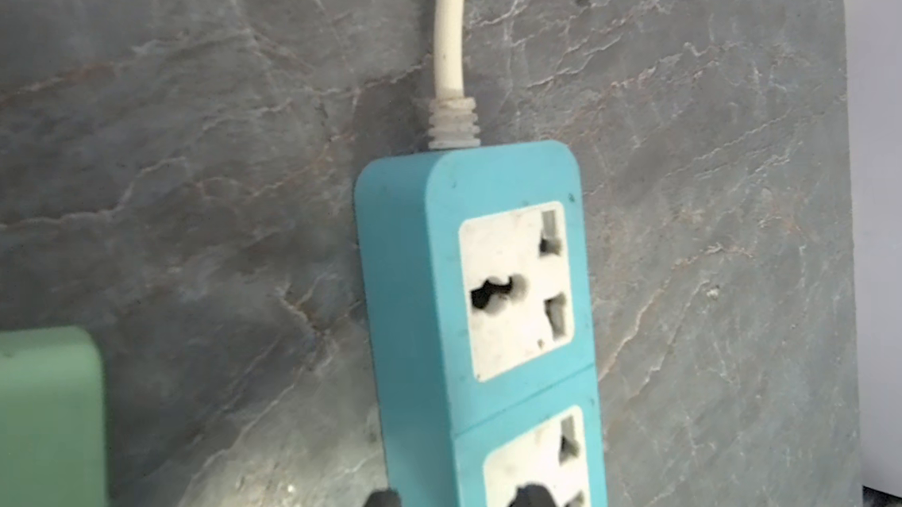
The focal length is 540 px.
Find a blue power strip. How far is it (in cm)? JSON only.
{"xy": [452, 414], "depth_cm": 11.2}
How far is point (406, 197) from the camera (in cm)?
11.2
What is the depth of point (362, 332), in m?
0.134
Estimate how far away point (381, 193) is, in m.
0.121
